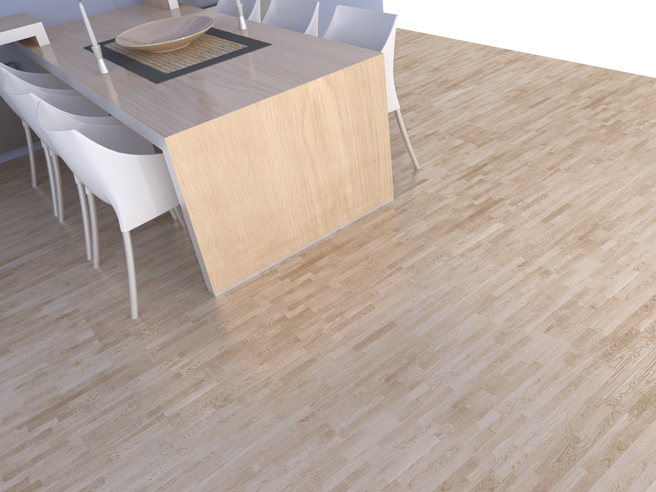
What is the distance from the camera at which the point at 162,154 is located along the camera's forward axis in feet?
6.95

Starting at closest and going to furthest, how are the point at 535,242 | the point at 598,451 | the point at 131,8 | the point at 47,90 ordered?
the point at 598,451 < the point at 535,242 < the point at 47,90 < the point at 131,8

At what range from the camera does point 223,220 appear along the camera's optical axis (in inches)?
87.1

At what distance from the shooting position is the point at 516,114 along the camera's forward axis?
3.39 meters

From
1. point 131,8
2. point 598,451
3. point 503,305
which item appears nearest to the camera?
point 598,451

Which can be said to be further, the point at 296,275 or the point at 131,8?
the point at 131,8

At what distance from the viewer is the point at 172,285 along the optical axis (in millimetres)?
2449

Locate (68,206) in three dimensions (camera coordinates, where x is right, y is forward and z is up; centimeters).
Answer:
(-144, 316, 22)

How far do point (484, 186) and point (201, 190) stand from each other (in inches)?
55.6

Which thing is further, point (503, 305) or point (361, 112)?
point (361, 112)

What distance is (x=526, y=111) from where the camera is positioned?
3408 millimetres

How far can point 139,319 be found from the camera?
2289 mm

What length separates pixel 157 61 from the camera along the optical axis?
8.83 ft

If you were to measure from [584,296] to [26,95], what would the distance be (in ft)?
7.59

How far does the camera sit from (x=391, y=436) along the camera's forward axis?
1701 mm

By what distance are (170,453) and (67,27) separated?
295 cm

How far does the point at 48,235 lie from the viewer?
293 cm

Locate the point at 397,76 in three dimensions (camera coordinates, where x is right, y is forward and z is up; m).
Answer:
(0.51, 4.16, 1.24)

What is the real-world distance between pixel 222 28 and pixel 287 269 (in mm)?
1460

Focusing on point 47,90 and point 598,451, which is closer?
point 598,451

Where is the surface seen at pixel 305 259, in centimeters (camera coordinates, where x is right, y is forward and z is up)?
(-10, 248, -6)

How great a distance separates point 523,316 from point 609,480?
646mm

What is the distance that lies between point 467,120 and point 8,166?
9.72ft
